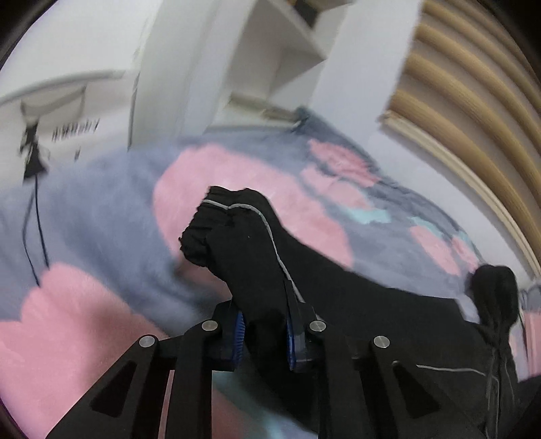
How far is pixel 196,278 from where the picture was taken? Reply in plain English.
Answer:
I'd say 16 cm.
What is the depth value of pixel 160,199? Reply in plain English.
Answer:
Around 20 cm.
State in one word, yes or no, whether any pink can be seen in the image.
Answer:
Yes
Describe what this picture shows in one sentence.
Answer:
A dark piece of fabric with pale trim lines is bunched up near black gripper fingers, over pink and grey-blue patterned cloth.
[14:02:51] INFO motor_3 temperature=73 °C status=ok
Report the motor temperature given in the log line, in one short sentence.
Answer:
The motor temperature is 73 °C.
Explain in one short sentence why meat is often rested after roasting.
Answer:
Resting lets the juices settle so less is lost when the meat is cut.
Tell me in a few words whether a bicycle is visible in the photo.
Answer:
No, there isn't one.
